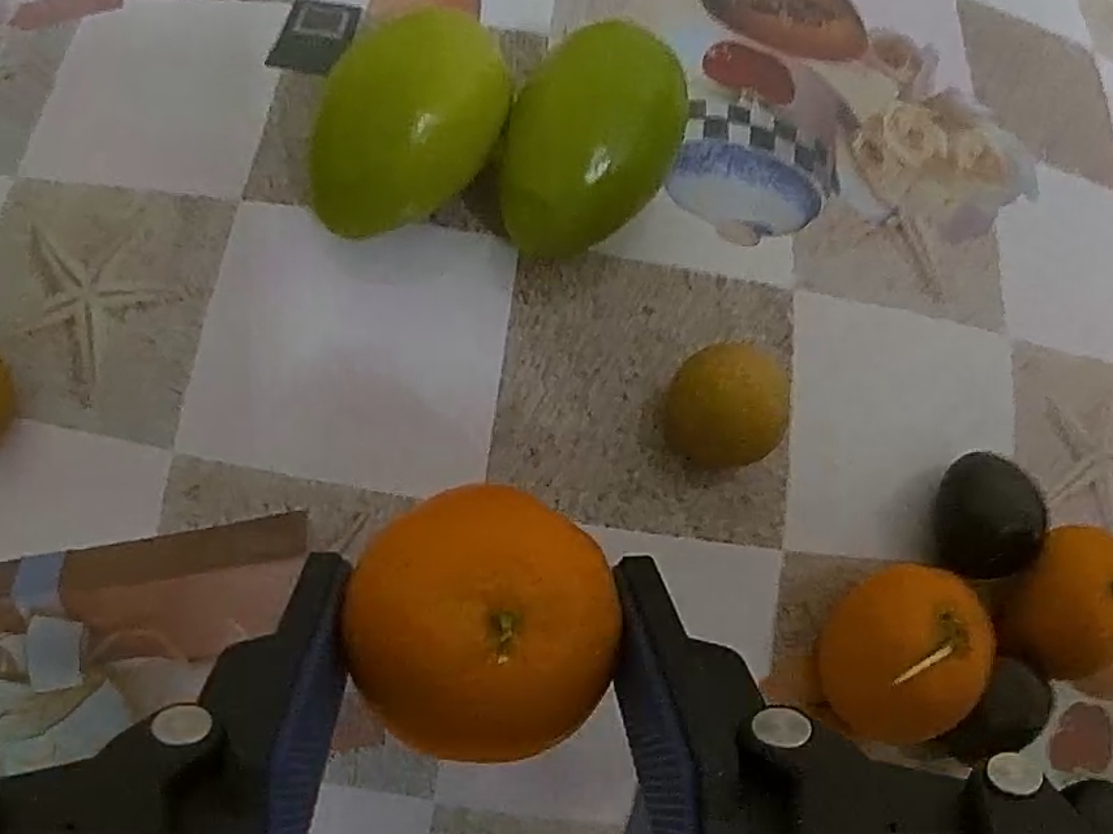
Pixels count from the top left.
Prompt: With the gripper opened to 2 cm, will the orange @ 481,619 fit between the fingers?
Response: No.

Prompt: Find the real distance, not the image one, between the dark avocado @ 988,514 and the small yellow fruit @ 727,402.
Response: About 6.6 cm.

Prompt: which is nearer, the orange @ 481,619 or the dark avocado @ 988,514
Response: The orange.

